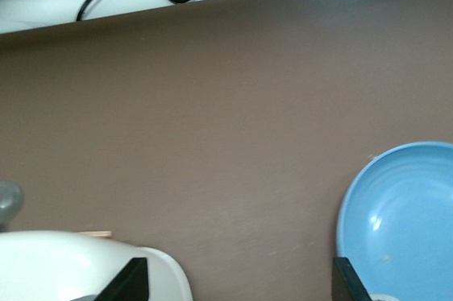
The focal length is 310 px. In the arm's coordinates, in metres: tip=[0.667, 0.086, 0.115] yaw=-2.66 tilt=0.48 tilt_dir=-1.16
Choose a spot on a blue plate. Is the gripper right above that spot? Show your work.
Blue plate: at (436, 216)
Going straight down, the gripper lands at: (245, 268)
Offset right in the picture ~ 0.185 m
Offset up in the picture ~ 0.043 m
Picture right, in the arm's axes = (cos(yaw), sin(yaw)) = (cos(-2.66), sin(-2.66)) = (-0.886, -0.463)
Picture up, in the arm's axes = (-sin(yaw), cos(yaw)) = (0.463, -0.886)
Move = offset right * picture right + offset up * picture up = 0.185 * (-0.886, -0.463) + 0.043 * (0.463, -0.886) = (-0.144, -0.124) m
New position = tip + move = (0.667, 0.086) + (-0.144, -0.124) = (0.523, -0.038) m
Length of the move = sqrt((-0.144)**2 + (-0.124)**2) = 0.190 m
Lined up (within 0.02 m)? 0.190 >= 0.02, so no
